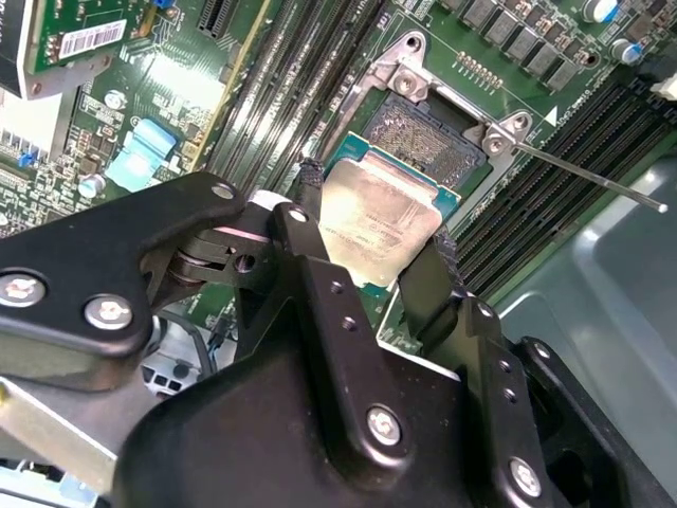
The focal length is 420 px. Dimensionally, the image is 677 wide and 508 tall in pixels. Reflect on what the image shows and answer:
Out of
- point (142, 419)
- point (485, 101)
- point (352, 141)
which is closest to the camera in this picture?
point (142, 419)

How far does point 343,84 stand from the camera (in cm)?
16.6

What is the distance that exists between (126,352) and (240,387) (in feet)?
0.056

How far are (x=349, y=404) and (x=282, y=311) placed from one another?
0.032 m

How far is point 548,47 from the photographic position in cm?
15.6

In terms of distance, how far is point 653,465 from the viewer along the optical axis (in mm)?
134

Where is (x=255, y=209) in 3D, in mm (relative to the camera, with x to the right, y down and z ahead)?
(-22, -12, 115)

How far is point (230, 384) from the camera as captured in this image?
0.063 m

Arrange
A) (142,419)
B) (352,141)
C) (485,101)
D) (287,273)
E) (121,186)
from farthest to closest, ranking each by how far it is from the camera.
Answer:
(121,186), (485,101), (352,141), (287,273), (142,419)

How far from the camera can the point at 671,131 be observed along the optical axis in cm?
17.3

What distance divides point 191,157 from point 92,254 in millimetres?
128

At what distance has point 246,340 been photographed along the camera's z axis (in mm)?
99

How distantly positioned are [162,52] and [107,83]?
28mm

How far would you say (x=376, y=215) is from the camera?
5.59 inches

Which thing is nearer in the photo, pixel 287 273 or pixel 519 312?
pixel 287 273

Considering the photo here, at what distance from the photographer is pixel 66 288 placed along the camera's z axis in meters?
0.061

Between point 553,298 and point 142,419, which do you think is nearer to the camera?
point 142,419

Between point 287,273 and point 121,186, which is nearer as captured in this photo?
point 287,273

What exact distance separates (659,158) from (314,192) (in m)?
0.158

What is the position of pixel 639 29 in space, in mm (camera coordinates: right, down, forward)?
(111, -82, 153)

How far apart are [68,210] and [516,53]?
0.702 feet

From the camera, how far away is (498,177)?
187mm

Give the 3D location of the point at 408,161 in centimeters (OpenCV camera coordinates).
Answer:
(3.2, -4.0, 18.4)
